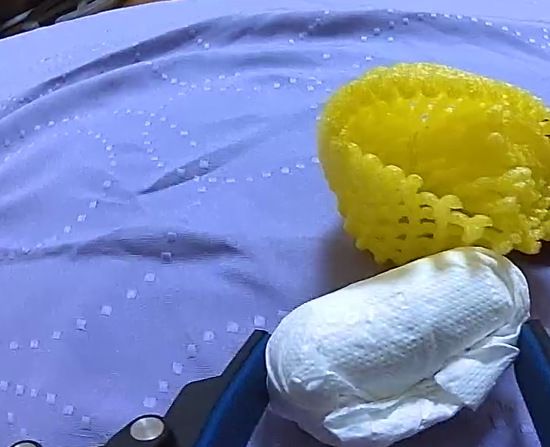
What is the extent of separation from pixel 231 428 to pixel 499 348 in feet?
0.209

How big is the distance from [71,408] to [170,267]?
0.202 feet

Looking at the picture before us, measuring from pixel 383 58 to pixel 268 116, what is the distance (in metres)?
0.077

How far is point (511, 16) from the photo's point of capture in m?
0.259

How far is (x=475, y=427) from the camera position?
0.109m

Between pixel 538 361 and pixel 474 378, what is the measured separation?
0.016m

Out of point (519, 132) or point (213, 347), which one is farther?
point (213, 347)

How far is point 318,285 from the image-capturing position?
0.488 ft

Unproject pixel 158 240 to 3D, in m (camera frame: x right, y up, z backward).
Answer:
(-0.044, -0.006, -0.172)

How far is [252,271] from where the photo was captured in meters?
0.156

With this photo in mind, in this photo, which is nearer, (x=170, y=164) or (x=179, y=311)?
(x=179, y=311)

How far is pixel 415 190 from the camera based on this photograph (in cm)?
10.1

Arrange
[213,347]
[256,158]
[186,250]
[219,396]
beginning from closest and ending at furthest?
[219,396] < [213,347] < [186,250] < [256,158]

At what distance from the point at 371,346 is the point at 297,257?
0.065 metres

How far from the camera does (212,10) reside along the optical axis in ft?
1.004

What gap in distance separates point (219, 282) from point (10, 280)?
0.313ft

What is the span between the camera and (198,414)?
3.39 inches

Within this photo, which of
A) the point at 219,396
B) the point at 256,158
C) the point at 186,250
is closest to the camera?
the point at 219,396

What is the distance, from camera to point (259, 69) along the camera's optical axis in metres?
0.246

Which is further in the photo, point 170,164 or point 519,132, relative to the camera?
point 170,164

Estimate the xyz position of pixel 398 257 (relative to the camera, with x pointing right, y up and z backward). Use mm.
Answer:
(34, -10, -125)

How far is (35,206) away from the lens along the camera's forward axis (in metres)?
0.198

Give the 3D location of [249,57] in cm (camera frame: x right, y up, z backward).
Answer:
(-1.8, 9.4, -25.5)
